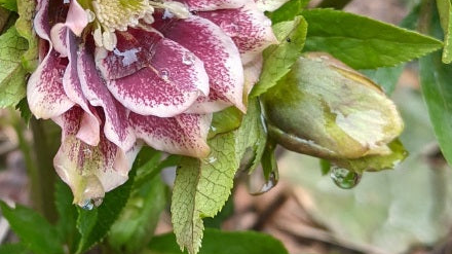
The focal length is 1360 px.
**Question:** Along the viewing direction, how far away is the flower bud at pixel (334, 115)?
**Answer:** Roughly 0.234 metres.

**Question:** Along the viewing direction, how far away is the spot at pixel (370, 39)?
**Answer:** Roughly 0.242 metres.

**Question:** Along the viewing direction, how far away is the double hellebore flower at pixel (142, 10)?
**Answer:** Roughly 0.233 metres.

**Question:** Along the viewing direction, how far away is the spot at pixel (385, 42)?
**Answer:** Roughly 0.241 metres.

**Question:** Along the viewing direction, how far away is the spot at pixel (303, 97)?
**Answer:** Roughly 0.237 metres.

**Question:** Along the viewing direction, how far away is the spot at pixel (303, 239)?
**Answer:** Roughly 0.409 metres.

